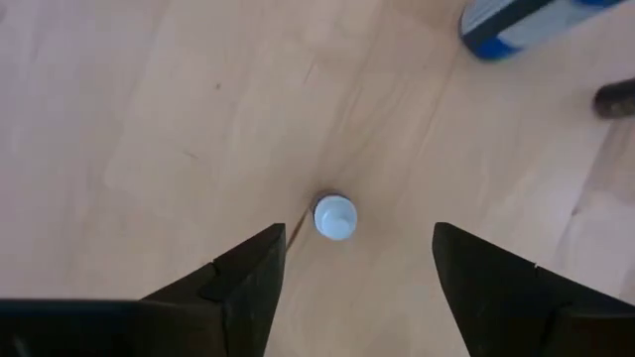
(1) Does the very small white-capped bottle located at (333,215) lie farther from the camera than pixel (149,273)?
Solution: no
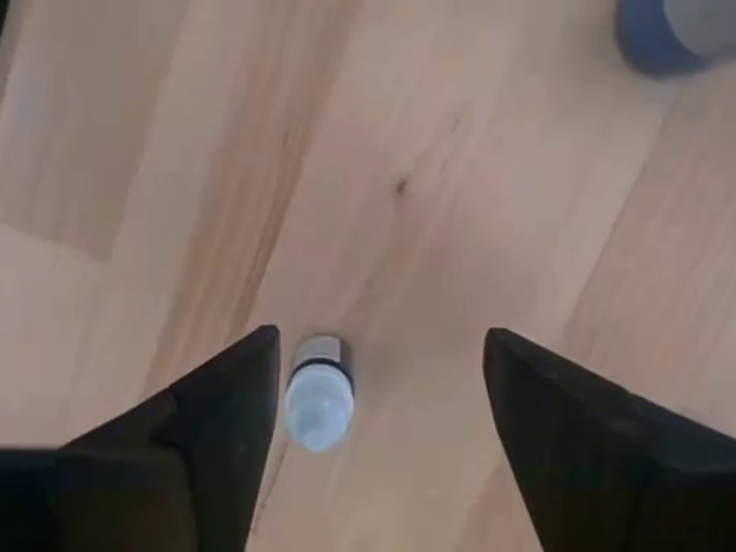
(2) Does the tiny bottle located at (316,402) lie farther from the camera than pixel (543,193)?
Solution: no
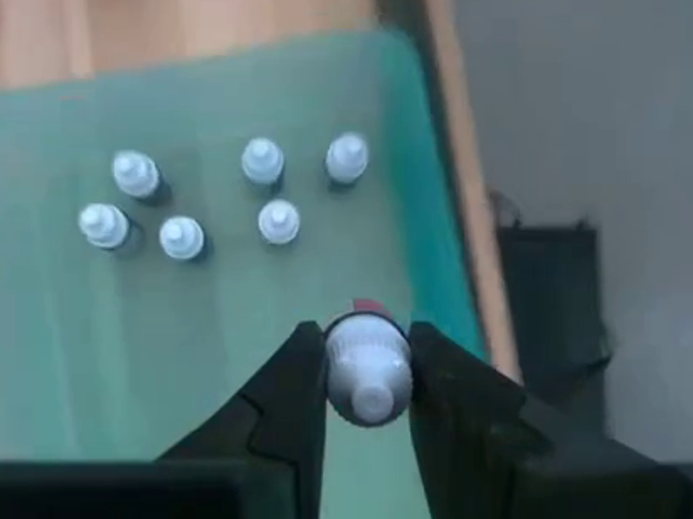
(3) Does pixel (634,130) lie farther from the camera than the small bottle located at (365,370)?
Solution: yes
